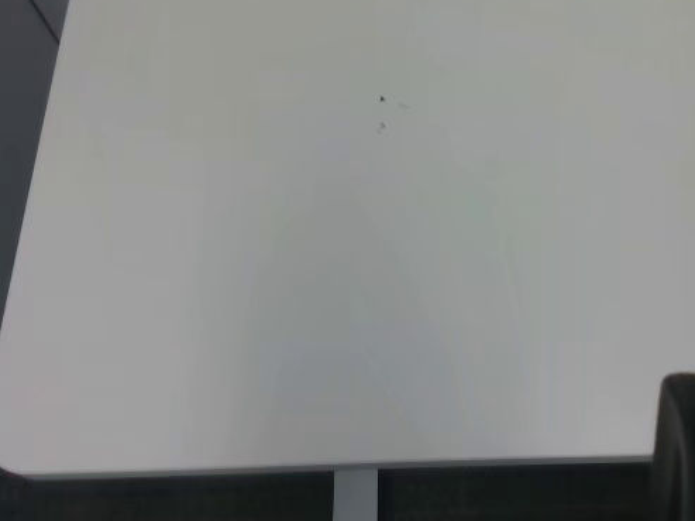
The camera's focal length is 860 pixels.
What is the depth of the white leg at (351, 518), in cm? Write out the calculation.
Physical size ≈ 5.8 cm
Opposite edges: (333, 518), (377, 518)
Apparent size = 377 − 333 = 44 px
Distance from the camera = focal length × physical size / apparent size = 860 × 5.8 / 44 = 113.4 cm
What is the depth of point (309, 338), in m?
0.490
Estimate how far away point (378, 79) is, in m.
0.571
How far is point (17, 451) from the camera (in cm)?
46.5
